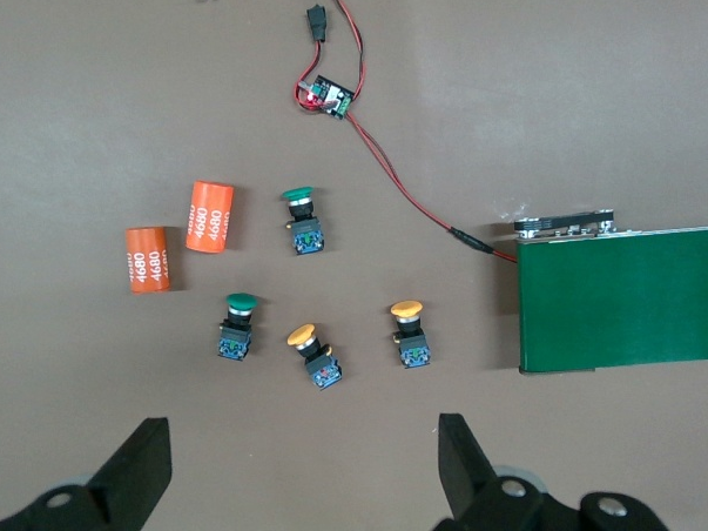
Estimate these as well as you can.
From the camera's view, which side of the yellow button located at column 409, row 308 faces away from the green-capped button located at column 244, row 302, left or right, so a sideways reach there won't hit the green-capped button located at column 244, row 302?
A. right B. left
A. right

Spin the picture half a turn in its own plane. Which side of the green-capped button located at column 244, row 302 is the yellow button located at column 409, row 308 on then, right or left?
A. left B. right
A. left

